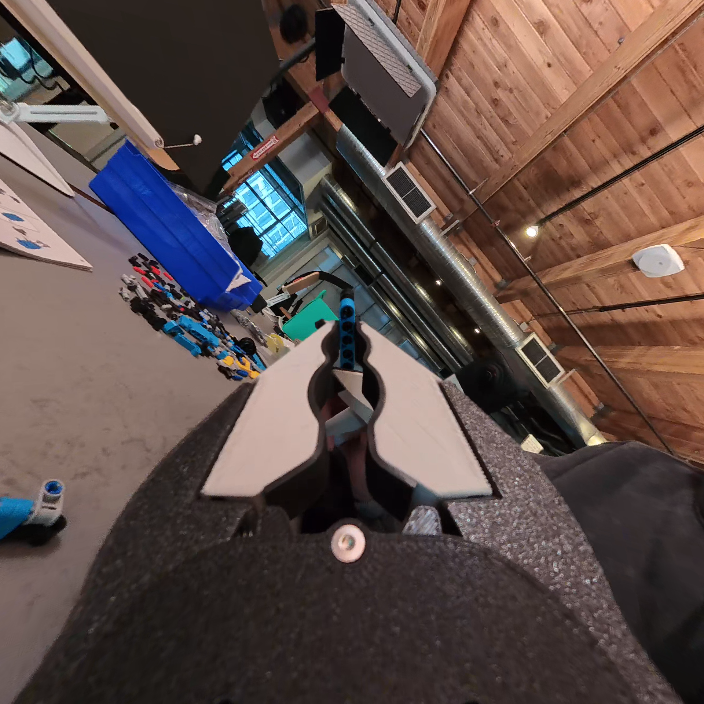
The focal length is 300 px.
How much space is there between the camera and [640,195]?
2.369 m

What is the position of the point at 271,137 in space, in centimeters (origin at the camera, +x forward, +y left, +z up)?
(374.8, 102.6, 271.9)

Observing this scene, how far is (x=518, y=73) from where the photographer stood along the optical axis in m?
2.363

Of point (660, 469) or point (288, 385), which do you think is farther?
point (660, 469)

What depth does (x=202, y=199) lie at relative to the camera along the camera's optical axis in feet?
2.144

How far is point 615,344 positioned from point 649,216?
5.752ft

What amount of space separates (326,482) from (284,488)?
16 millimetres

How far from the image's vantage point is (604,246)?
114.79 inches

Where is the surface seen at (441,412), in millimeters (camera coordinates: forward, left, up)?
(84, -25, -17)

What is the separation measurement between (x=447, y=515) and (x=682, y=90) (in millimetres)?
3096

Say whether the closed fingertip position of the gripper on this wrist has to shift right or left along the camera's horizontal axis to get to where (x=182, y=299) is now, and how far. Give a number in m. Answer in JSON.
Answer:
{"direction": "left", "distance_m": 0.273}

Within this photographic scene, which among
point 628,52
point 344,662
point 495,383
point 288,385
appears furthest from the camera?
point 628,52

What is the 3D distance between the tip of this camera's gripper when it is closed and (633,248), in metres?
3.540

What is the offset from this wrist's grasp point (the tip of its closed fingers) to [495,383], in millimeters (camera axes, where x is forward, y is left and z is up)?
(85, -115, -40)

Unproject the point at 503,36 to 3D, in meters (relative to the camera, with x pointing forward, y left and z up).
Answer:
(2.264, -1.159, 2.416)

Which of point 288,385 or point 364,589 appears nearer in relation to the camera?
point 364,589

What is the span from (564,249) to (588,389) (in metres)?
2.298

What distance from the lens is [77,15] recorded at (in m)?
0.278

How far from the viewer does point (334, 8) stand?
0.591 meters

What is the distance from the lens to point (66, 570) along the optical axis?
0.365 feet

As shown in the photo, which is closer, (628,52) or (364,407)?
(364,407)

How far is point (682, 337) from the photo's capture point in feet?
9.522

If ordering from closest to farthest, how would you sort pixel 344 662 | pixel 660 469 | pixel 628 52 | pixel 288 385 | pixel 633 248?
pixel 344 662 → pixel 288 385 → pixel 660 469 → pixel 628 52 → pixel 633 248

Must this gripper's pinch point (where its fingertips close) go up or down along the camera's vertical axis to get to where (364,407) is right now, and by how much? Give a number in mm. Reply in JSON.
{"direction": "down", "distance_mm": 44}

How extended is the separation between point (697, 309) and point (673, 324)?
0.306 meters

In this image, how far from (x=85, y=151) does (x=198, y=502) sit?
4.833 metres

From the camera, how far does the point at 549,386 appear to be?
12.675 feet
